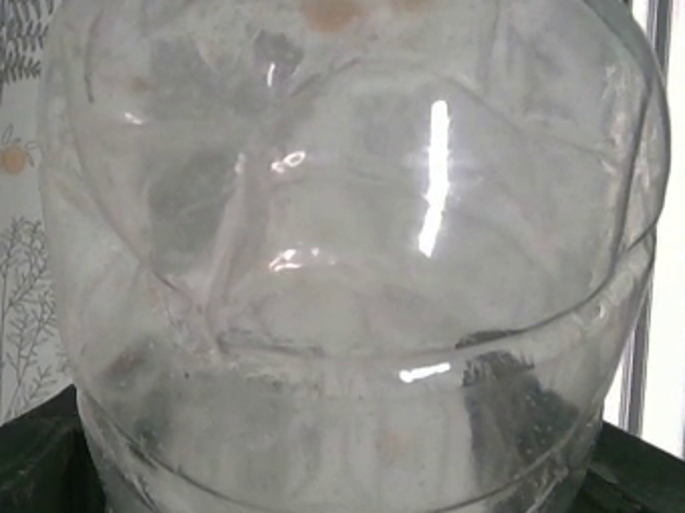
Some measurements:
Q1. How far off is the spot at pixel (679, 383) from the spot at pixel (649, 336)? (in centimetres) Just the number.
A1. 2.5

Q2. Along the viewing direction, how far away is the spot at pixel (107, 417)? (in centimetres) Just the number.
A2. 10.1

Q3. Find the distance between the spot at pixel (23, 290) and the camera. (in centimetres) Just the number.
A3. 38.5

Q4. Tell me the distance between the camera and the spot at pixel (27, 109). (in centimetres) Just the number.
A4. 38.7

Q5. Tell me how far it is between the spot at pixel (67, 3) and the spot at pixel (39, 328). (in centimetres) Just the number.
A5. 16.2

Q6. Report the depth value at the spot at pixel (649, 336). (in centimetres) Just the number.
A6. 37.4

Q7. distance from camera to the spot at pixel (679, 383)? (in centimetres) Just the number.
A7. 37.3

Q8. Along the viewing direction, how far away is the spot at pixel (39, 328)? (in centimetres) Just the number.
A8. 38.4

